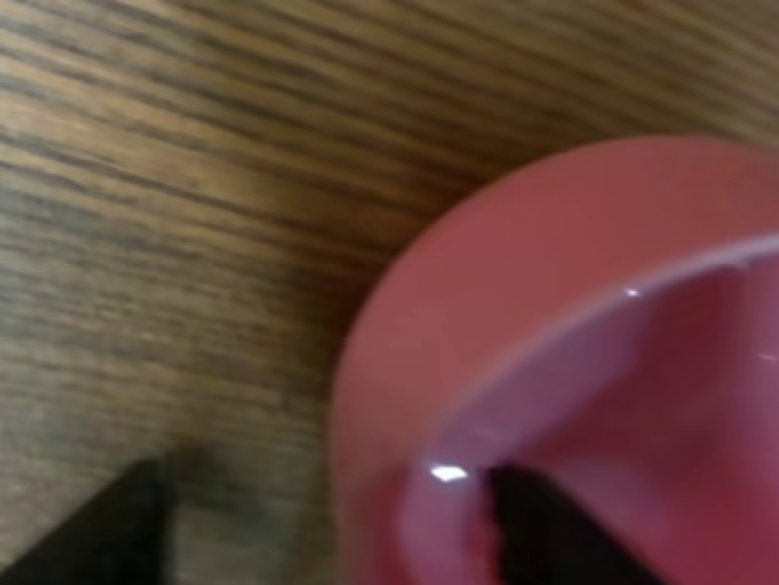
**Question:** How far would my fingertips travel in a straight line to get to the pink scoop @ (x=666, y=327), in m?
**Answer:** Approximately 0.050 m.

